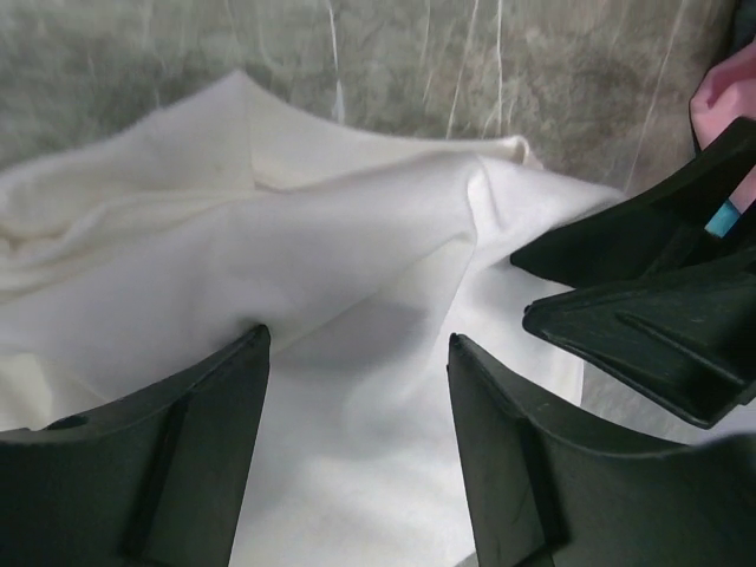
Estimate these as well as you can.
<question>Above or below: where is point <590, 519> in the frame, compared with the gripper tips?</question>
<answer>below</answer>
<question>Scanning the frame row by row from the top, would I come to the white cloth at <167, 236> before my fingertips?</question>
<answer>yes</answer>
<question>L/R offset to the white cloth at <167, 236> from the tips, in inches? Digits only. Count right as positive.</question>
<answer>-2.1</answer>
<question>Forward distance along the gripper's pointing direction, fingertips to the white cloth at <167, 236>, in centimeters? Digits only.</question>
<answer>1.3</answer>
